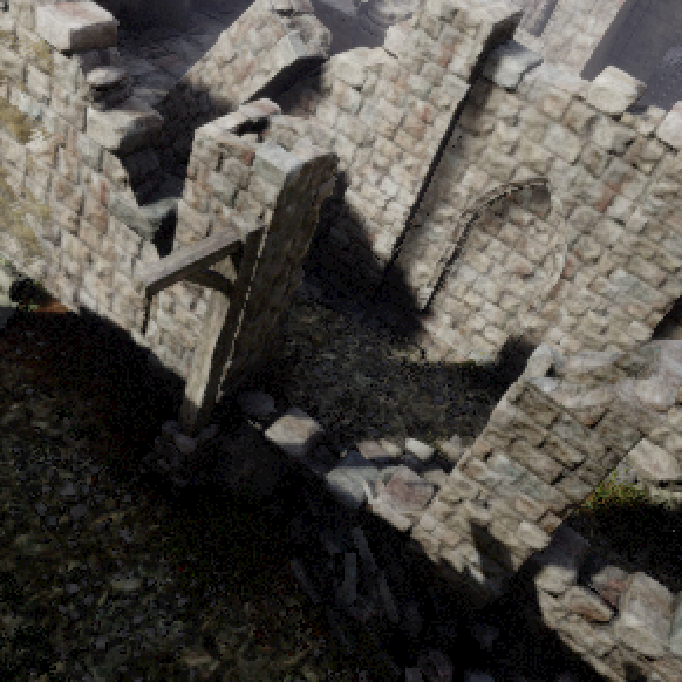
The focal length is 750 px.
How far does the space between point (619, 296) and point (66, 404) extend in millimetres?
8853

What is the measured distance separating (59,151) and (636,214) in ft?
28.3

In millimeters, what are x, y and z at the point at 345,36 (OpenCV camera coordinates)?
(184, -9161, 21867)

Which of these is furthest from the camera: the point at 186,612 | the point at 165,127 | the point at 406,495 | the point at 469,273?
the point at 165,127

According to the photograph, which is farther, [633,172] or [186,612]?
[633,172]

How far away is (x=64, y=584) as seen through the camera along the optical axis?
956 cm

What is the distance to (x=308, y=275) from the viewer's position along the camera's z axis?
49.9ft

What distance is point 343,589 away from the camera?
34.0 feet

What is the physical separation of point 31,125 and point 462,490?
784cm

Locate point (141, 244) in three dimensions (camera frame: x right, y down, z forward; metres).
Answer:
(-2.82, -1.41, 10.77)

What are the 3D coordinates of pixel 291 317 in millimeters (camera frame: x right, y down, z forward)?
(-895, -490, 14236)

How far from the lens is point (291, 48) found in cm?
1304

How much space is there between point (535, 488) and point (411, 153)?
6763mm

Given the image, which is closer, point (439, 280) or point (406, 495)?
point (406, 495)

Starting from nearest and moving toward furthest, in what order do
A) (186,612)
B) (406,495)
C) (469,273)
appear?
(186,612), (406,495), (469,273)

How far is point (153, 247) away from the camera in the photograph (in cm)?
1067

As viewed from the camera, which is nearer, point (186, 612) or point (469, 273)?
point (186, 612)

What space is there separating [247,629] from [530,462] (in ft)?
14.0

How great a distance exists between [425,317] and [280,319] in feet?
15.8

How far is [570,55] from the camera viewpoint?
2142cm

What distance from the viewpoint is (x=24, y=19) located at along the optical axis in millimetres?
9722

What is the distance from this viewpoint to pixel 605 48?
22455 mm

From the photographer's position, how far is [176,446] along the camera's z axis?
10149 mm
